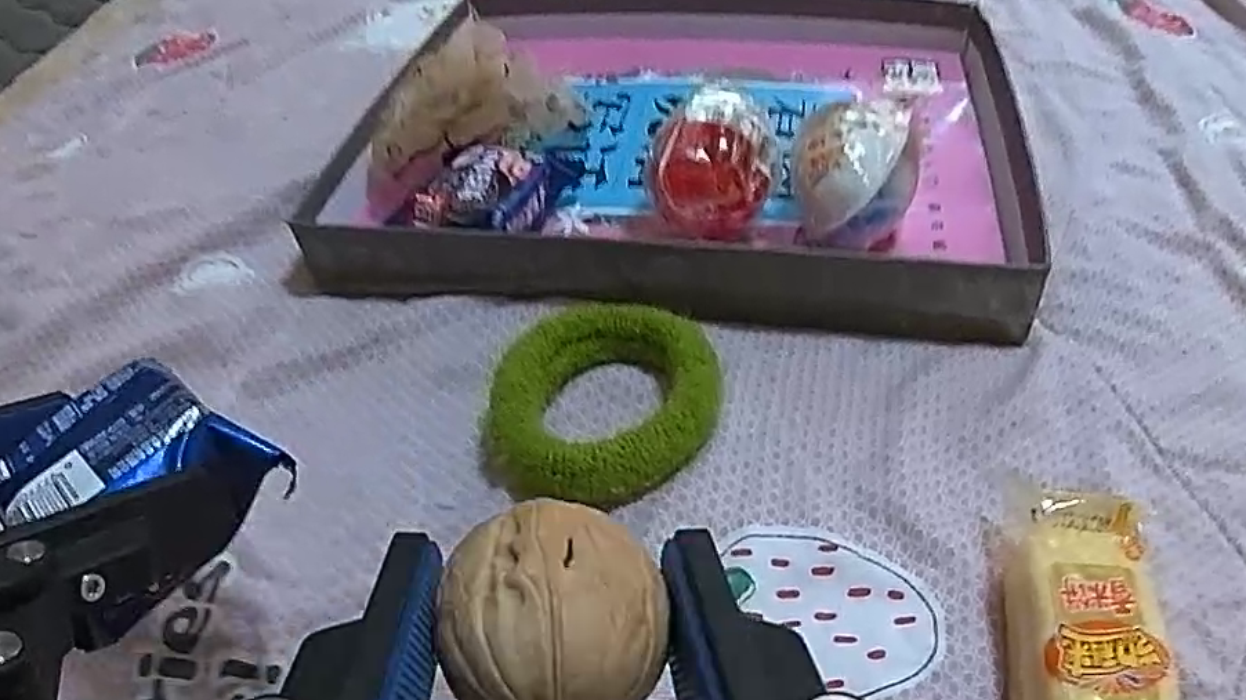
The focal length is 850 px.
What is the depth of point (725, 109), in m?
0.308
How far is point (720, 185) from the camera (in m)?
0.299
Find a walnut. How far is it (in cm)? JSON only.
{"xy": [554, 617], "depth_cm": 10.1}
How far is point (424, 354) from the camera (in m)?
0.312
